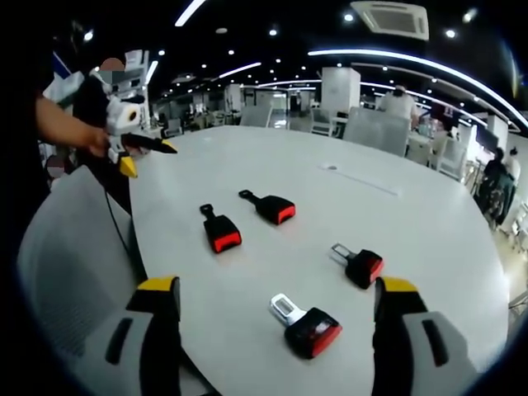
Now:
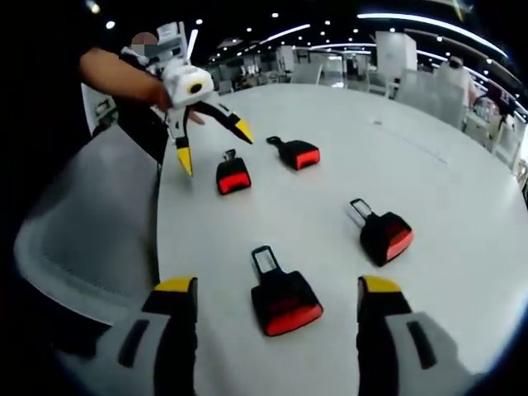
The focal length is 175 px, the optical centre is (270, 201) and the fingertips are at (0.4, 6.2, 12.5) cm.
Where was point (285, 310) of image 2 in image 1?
[320, 335]
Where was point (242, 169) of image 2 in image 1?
[233, 228]
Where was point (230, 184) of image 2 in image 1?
[223, 243]
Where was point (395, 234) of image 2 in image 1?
[372, 264]
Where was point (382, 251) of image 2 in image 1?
[366, 278]
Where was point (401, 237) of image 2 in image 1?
[376, 266]
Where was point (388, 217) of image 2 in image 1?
[363, 253]
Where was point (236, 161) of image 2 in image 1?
[221, 219]
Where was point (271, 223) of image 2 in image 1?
[271, 274]
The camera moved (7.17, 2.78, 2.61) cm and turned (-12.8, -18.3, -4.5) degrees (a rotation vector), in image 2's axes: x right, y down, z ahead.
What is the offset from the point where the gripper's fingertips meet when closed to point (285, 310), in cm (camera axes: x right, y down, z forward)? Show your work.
Match in image 1: (320, 335)
Lens distortion: too large to triangulate
Depth by eye ≈ 11.1 cm
Right of the camera ≈ 1.1 cm
Down from the camera ≈ 8.1 cm
Offset = (right, down, depth) − fingertips = (1.1, 8.1, 11.1) − (0.4, 6.2, 12.5) = (0.7, 1.9, -1.4) cm
Between the fingers? no
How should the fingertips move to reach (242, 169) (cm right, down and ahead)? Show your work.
Match in image 1: (233, 228)
Lens distortion: small
With the camera's turn undone = (233, 228) rotated by (12.8, 18.3, 4.5) degrees = (289, 188)
Shift in x = 289 − 242 = 47 px
Pixels from centre = 289 − 270 = 19 px
Depth = (focal length × move right − pixels from centre × move ahead) / shift = (175 × 7.17 − 19 × 2.61) / 47 = (1254.75 − 49.59) / 47 = 1205.16 / 47 = 25.6 cm
Right of the camera = (x − centre x) × depth / focal length = (242 − 270) × 25.6 / 175 = -4.1 cm
Down from the camera = (y − centre y) × depth / focal length = (169 − 201) × 25.6 / 175 = -4.7 cm
Offset = (right, down, depth) − fingertips = (-4.1, -4.7, 25.6) − (0.4, 6.2, 12.5) = (-4.5, -10.9, 13.1) cm
Between the fingers? no
